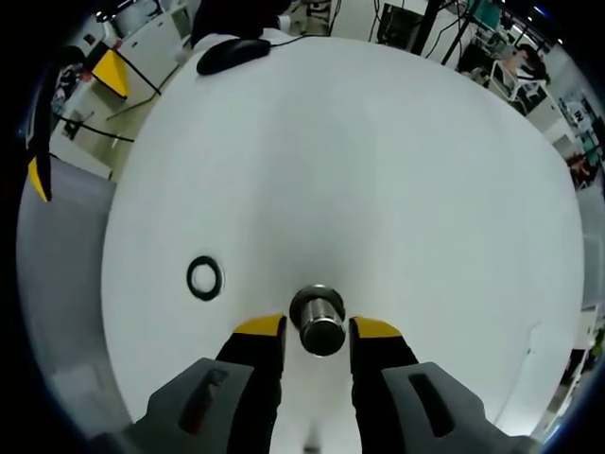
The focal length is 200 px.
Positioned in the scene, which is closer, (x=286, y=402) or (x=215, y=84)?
(x=286, y=402)

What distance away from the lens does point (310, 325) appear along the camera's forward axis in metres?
0.072

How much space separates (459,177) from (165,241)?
288 mm

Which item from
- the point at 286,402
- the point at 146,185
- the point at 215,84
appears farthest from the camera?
the point at 215,84

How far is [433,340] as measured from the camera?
0.128 m

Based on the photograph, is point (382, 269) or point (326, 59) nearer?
point (382, 269)

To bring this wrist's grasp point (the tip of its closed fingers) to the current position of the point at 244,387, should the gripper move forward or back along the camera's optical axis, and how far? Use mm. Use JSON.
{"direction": "back", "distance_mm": 80}

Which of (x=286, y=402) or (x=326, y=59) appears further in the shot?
(x=326, y=59)

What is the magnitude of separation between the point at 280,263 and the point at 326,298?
0.136ft

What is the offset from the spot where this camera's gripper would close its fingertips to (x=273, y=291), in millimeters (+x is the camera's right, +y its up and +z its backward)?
(-30, 18, -12)

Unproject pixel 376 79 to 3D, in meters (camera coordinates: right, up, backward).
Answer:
(0.081, 0.185, -0.184)

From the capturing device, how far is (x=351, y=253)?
143 millimetres

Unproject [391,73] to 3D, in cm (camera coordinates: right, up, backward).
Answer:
(10.9, 21.0, -18.9)

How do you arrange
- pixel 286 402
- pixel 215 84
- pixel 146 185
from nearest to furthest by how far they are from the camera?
pixel 286 402
pixel 146 185
pixel 215 84

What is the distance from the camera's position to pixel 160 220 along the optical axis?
0.489 ft

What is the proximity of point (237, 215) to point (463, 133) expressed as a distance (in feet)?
0.880

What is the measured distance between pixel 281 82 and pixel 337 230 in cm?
17.9

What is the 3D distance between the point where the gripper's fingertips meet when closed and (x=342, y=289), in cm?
3.0

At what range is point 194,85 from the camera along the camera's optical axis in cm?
18.9

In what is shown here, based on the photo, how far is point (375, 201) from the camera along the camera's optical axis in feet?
0.497

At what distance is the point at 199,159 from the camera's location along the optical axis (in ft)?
0.528

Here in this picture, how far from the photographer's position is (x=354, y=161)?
0.159 m

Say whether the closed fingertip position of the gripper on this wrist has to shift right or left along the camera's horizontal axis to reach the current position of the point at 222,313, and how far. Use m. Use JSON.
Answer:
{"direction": "left", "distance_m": 0.071}

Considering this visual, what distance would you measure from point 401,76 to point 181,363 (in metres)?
0.409

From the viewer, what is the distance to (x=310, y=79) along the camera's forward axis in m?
0.182

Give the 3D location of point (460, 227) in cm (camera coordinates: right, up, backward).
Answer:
(13.9, 0.3, -14.7)

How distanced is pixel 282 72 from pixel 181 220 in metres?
0.203
